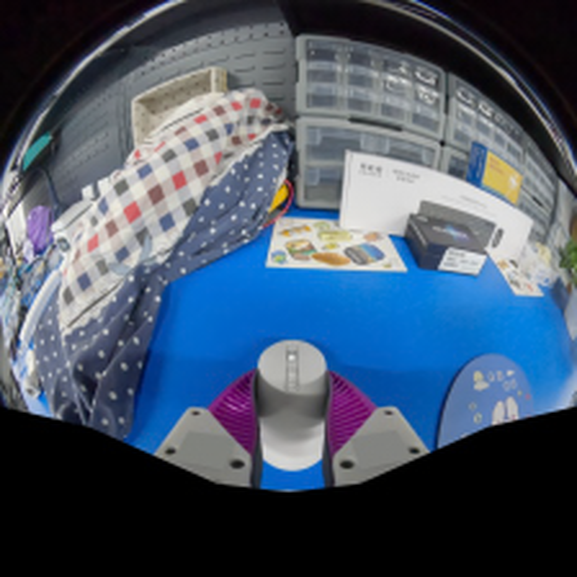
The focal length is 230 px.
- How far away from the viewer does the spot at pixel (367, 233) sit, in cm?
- 37.9 cm.
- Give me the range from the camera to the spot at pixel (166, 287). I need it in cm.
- 28.6 cm.
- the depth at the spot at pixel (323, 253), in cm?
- 33.5 cm.
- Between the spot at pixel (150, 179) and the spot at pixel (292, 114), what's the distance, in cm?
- 37.0 cm.
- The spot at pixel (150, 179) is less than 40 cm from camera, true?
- Yes.
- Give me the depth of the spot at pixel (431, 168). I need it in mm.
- 326 mm.
